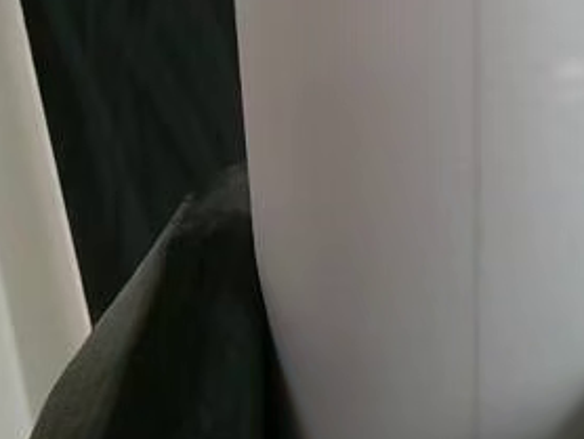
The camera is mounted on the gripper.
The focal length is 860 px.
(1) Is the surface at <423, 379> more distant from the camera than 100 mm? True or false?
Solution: false
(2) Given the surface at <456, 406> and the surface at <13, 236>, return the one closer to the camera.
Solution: the surface at <456, 406>
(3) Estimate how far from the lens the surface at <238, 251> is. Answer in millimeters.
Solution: 70 mm
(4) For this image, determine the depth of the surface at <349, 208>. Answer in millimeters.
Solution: 61 mm
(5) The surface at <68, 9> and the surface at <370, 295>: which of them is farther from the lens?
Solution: the surface at <68, 9>
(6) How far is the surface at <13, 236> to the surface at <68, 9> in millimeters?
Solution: 110 mm
